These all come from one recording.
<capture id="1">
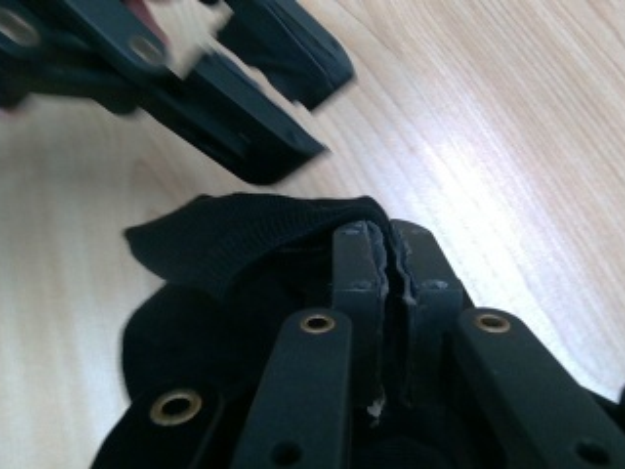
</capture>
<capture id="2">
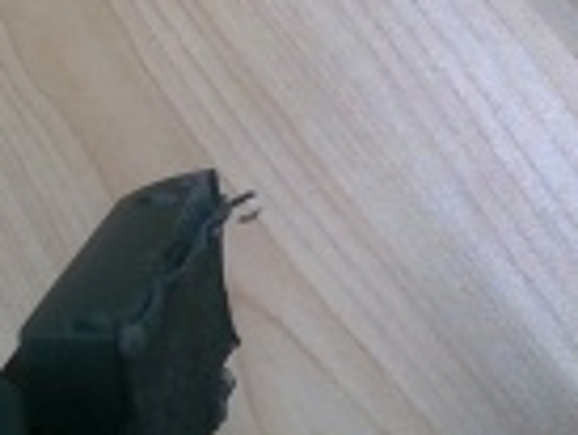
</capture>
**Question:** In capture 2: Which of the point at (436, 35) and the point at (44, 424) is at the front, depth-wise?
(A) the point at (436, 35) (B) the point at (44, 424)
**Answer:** B

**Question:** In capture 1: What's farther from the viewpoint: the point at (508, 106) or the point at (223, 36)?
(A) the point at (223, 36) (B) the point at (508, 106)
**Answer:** B

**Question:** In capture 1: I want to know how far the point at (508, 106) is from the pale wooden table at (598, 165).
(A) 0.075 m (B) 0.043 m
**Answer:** B

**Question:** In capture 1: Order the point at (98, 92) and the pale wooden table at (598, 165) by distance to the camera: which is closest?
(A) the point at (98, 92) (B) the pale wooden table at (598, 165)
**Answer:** A

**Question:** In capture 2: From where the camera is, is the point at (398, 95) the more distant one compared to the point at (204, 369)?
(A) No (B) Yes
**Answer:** B

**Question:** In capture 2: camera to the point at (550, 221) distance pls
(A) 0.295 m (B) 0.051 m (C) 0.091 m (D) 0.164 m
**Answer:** D

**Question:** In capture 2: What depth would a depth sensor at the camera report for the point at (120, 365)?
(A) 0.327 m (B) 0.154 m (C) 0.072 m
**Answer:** C

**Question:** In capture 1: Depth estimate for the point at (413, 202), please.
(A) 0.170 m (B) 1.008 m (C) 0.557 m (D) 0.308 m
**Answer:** A

